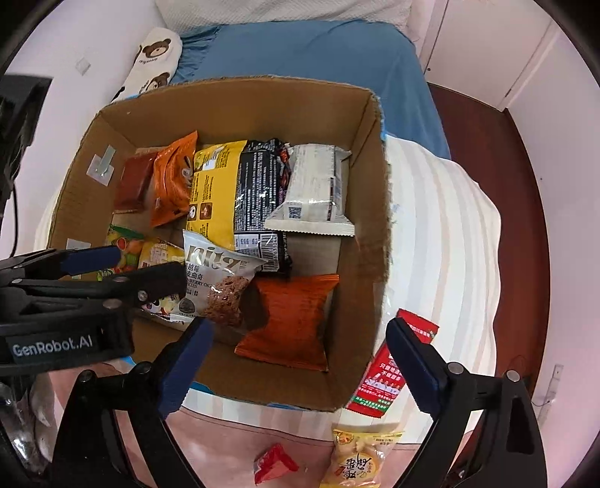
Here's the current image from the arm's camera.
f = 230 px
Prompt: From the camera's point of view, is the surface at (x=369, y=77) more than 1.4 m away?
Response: No.

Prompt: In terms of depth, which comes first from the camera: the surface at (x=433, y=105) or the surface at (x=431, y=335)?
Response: surface at (x=431, y=335)

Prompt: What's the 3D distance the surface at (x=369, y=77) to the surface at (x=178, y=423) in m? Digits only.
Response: 1.230

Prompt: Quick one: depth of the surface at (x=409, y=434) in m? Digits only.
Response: 0.213

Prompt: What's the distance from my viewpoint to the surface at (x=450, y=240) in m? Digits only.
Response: 0.253

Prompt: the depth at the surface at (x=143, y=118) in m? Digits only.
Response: 0.217

